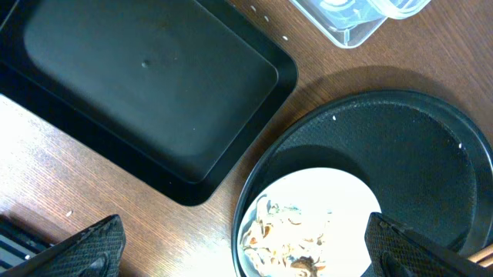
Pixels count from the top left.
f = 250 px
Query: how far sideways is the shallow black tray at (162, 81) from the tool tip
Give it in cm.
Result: It's 9.2 cm to the left.
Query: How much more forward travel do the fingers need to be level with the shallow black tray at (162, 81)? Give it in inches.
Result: 7.8 in in the pointing direction.
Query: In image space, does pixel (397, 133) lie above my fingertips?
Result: Yes.
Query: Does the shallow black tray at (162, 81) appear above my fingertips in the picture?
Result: Yes.
